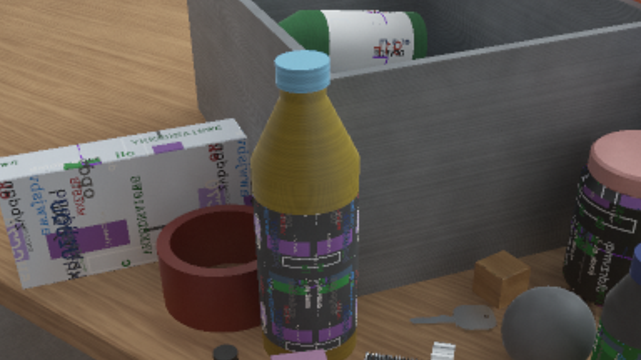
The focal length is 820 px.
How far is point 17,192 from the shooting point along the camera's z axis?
569mm

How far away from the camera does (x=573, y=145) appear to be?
601 mm

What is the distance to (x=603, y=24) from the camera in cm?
64.6

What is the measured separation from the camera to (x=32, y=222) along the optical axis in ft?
1.912

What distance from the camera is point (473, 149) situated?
569 millimetres

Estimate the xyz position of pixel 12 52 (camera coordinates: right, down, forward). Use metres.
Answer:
(-0.401, -0.164, 1.066)

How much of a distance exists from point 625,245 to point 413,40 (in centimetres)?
35.1

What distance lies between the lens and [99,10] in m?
1.213

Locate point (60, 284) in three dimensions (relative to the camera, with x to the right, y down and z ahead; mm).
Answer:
(-199, 80, 610)

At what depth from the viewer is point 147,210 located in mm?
612

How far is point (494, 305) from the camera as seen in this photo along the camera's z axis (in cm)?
57.7

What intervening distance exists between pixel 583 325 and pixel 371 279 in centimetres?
15.7
